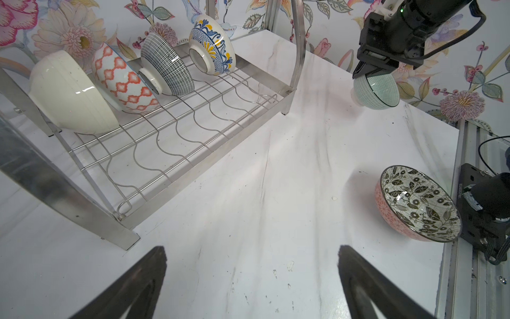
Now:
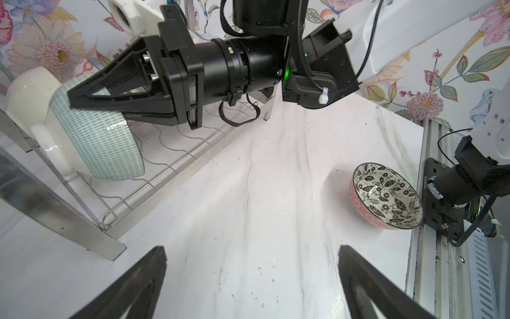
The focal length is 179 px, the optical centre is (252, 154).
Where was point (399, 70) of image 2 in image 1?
[434, 65]
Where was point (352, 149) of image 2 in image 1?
[377, 149]
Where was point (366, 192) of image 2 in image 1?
[393, 197]
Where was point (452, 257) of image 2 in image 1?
[491, 277]
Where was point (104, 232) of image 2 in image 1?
[119, 221]
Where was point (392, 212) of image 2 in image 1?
[422, 221]
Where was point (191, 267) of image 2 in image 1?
[203, 263]
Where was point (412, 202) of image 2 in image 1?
[448, 212]
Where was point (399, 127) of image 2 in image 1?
[431, 128]
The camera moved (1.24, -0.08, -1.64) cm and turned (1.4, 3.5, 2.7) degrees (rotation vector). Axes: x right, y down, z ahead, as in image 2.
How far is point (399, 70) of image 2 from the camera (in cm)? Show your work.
In image 1: (434, 65)
Lens distortion: small
Without the rotation = (434, 65) rotated by (-1.4, -3.5, -2.7) degrees = (407, 68)
Shift in x = 407 − 399 = 8 px, too small to triangulate
Estimated depth ≈ 56.9 cm
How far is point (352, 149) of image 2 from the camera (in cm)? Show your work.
In image 1: (377, 149)
Lens distortion: small
Without the rotation = (377, 149) rotated by (-1.4, -3.5, -2.7) degrees = (361, 148)
Shift in x = 361 − 352 = 9 px, too small to triangulate
Estimated depth ≈ 44.4 cm
